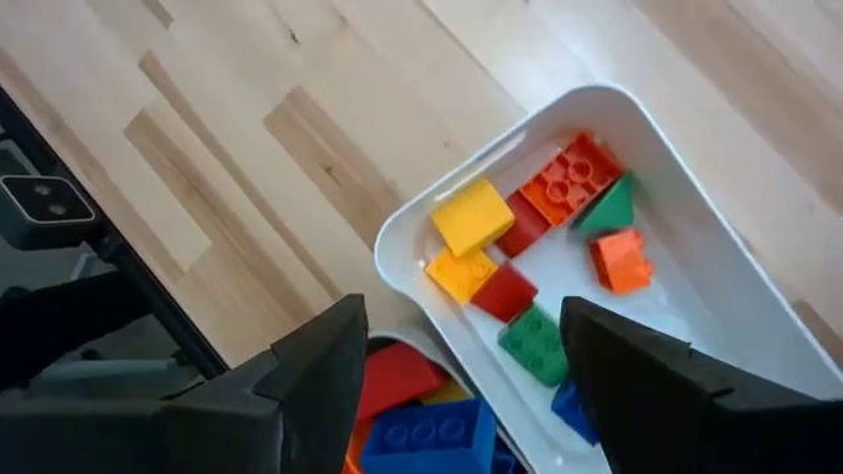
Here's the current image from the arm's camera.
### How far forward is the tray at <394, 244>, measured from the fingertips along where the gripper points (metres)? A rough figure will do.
0.11 m

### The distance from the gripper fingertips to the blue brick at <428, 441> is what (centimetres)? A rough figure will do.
13 cm

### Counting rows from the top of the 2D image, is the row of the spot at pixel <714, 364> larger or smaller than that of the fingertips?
Larger

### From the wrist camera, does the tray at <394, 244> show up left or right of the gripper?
Left

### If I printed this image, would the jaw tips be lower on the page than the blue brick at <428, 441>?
No

